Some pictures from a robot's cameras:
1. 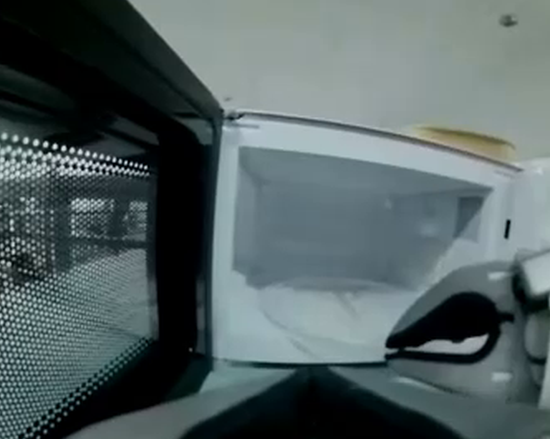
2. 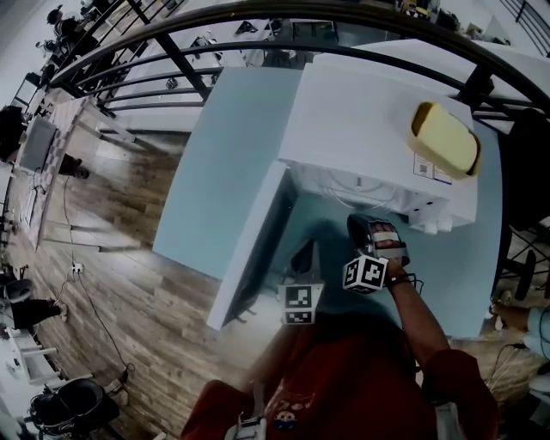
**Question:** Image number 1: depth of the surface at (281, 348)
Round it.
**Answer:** 23 centimetres

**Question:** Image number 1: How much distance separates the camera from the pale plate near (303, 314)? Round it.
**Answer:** 29 centimetres

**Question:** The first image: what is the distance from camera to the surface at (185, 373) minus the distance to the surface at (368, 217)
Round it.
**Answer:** -32 centimetres

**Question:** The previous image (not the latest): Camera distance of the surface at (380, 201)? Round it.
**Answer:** 48 centimetres

